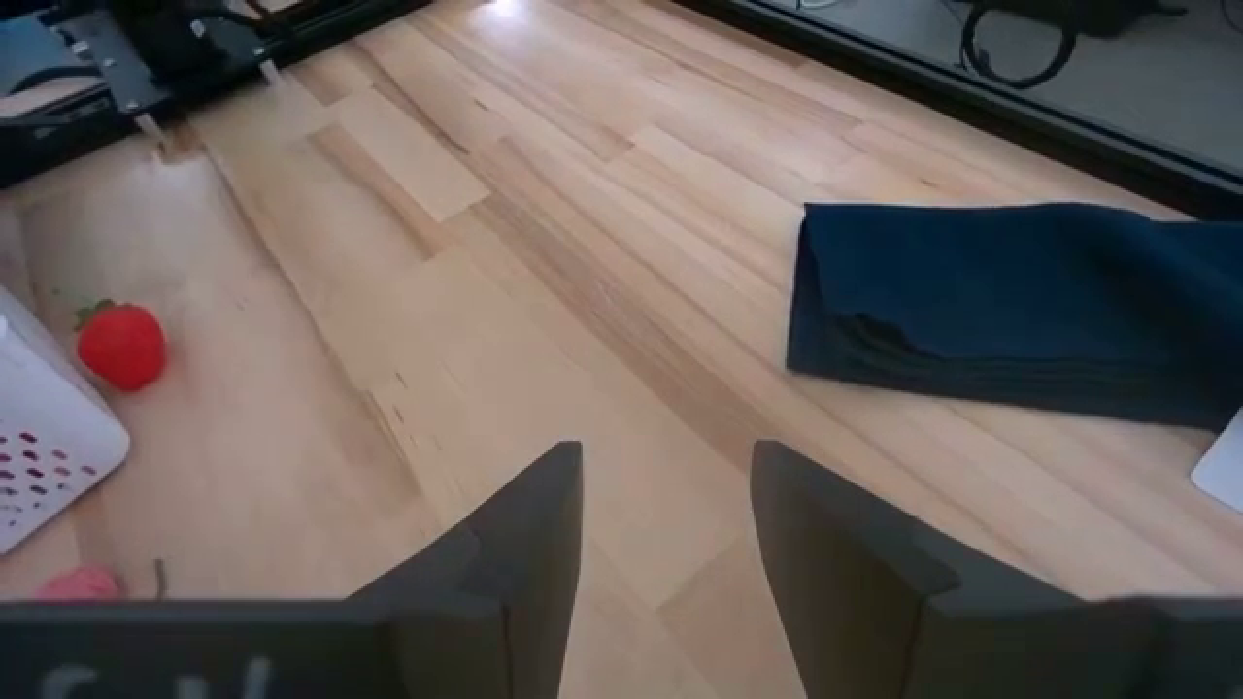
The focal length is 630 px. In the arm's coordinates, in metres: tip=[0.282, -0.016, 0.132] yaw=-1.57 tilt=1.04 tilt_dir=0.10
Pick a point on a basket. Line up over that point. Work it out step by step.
Basket: pixel (63, 433)
Where the gripper would land: (721, 659)
Gap right in the picture ~ -0.280 m
Gap up in the picture ~ 0.092 m
Picture right, in the arm's axes = (cos(yaw), sin(yaw)) = (cos(-1.57), sin(-1.57)) = (0.001, -1.000)
Picture up, in the arm's axes = (-sin(yaw), cos(yaw)) = (1.000, 0.001)
Move = gap right * picture right + gap up * picture up = -0.280 * (0.001, -1.000) + 0.092 * (1.000, 0.001) = (0.092, 0.280) m
Goal = tip + move = (0.282, -0.016) + (0.092, 0.280) = (0.374, 0.264) m
Distance to move = sqrt(0.092**2 + 0.280**2) = 0.295 m
Lined up already (within 0.02 m)? 0.295 >= 0.02, so no
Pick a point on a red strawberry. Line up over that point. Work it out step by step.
Red strawberry: pixel (123, 336)
Where the gripper would land: (721, 659)
Gap right in the picture ~ -0.300 m
Gap up in the picture ~ 0.162 m
Picture right, in the arm's axes = (cos(yaw), sin(yaw)) = (cos(-1.57), sin(-1.57)) = (0.001, -1.000)
Picture up, in the arm's axes = (-sin(yaw), cos(yaw)) = (1.000, 0.001)
Move = gap right * picture right + gap up * picture up = -0.300 * (0.001, -1.000) + 0.162 * (1.000, 0.001) = (0.162, 0.300) m
Goal = tip + move = (0.282, -0.016) + (0.162, 0.300) = (0.444, 0.284) m
Distance to move = sqrt(0.162**2 + 0.300**2) = 0.341 m
Lined up already (within 0.02 m)? 0.341 >= 0.02, so no
